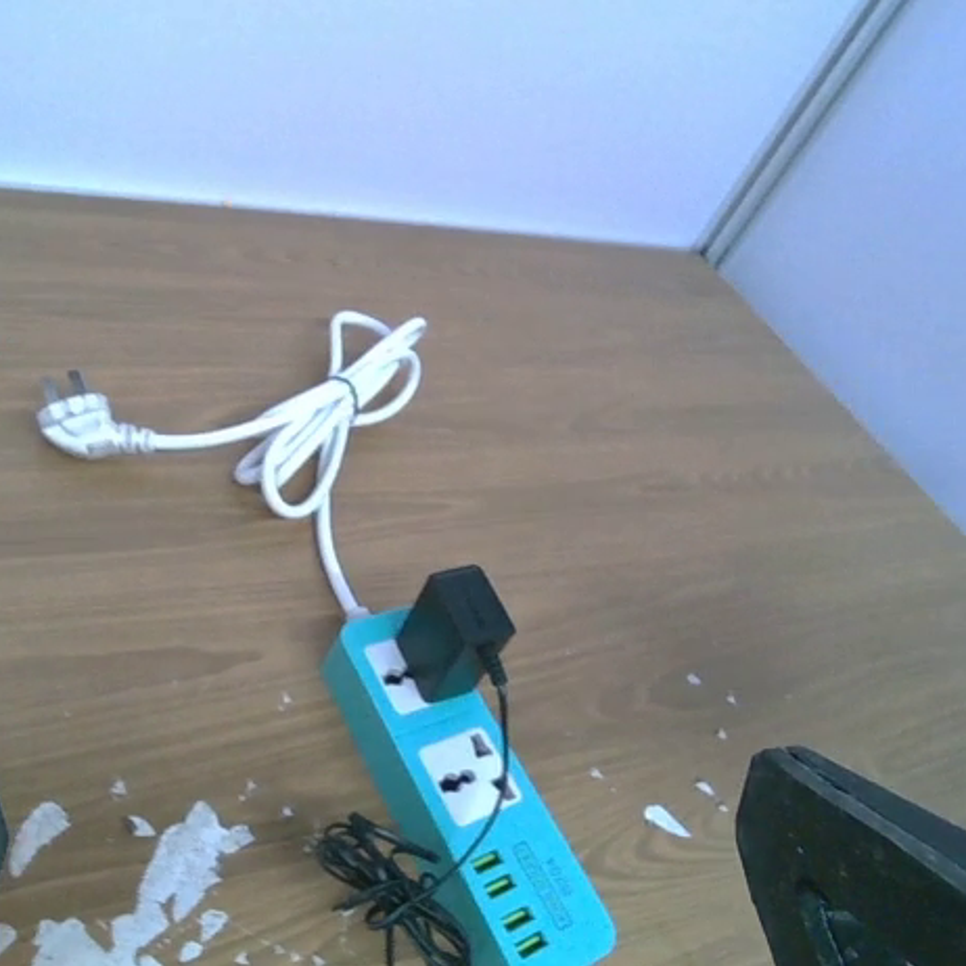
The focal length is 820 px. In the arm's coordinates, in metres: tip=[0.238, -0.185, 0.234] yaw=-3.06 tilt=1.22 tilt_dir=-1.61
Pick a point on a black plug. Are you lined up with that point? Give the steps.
Black plug: pixel (456, 632)
Where the gripper would land if lowered straight down: below the image
Offset right in the image: about 0.087 m
Offset up in the image: about 0.142 m
Image right, in the arm's axes = (cos(yaw), sin(yaw)) = (cos(-3.06), sin(-3.06)) = (-0.997, -0.082)
Image up, in the arm's axes = (-sin(yaw), cos(yaw)) = (0.082, -0.997)
Move = offset right * image right + offset up * image up = 0.087 * (-0.997, -0.082) + 0.142 * (0.082, -0.997) = (-0.075, -0.149) m
Target = tip + move = (0.238, -0.185) + (-0.075, -0.149) = (0.163, -0.334) m
Distance to move = sqrt((-0.075)^2 + (-0.149)^2) = 0.167 m
Lined up (within 0.02 m)? 0.167 >= 0.02, so no
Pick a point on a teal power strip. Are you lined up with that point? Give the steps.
Teal power strip: pixel (530, 910)
Where the gripper would land if lowered straight down: below the image
Offset right in the image: about 0.129 m
Offset up in the image: about 0.059 m
Image right, in the arm's axes = (cos(yaw), sin(yaw)) = (cos(-3.06), sin(-3.06)) = (-0.997, -0.082)
Image up, in the arm's axes = (-sin(yaw), cos(yaw)) = (0.082, -0.997)
Move = offset right * image right + offset up * image up = 0.129 * (-0.997, -0.082) + 0.059 * (0.082, -0.997) = (-0.124, -0.069) m
Target = tip + move = (0.238, -0.185) + (-0.124, -0.069) = (0.114, -0.254) m
Distance to move = sqrt((-0.124)^2 + (-0.069)^2) = 0.142 m
Lined up (within 0.02 m)? 0.142 >= 0.02, so no
